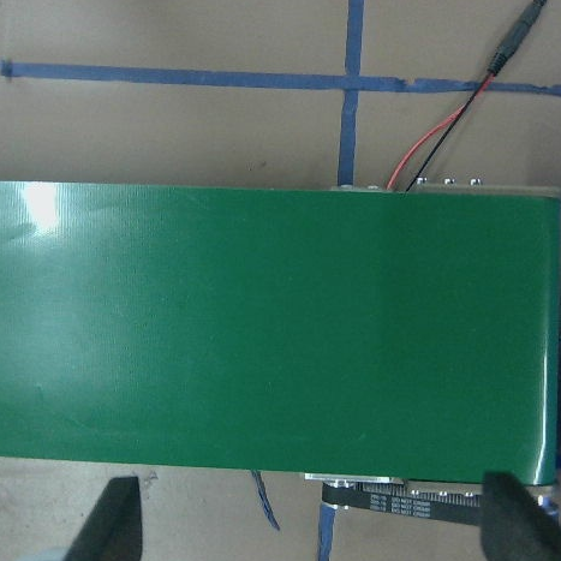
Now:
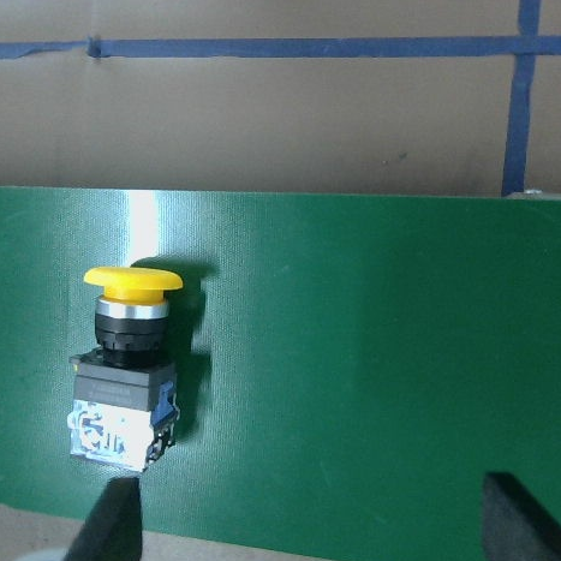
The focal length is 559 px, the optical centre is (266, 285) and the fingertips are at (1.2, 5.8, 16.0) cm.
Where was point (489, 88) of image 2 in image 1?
[325, 114]
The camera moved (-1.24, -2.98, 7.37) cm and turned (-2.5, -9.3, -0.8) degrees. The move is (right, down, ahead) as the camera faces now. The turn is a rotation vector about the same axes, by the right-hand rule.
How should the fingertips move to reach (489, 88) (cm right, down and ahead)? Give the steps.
Match in image 1: (325, 114)
Lens distortion: small
With the camera's turn undone = (325, 114) rotated by (2.5, 9.3, 0.8) degrees = (424, 83)
Shift in x = 424 − 489 = -65 px
Pixels from centre = 424 − 266 = 158 px
Depth = (focal length × move right − pixels from centre × move ahead) / shift = (559 × (-1.24) − 158 × 7.37) / (-65) = (-693.16 − 1164.46) / (-65) = -1857.62 / (-65) = 28.6 cm
Right of the camera = (x − centre x) × depth / focal length = (489 − 266) × 28.6 / 559 = 11.4 cm
Down from the camera = (y − centre y) × depth / focal length = (88 − 285) × 28.6 / 559 = -10.1 cm
Offset = (right, down, depth) − fingertips = (11.4, -10.1, 28.6) − (1.2, 5.8, 16.0) = (10.2, -15.9, 12.6) cm
Is that point where the fingertips would close? no
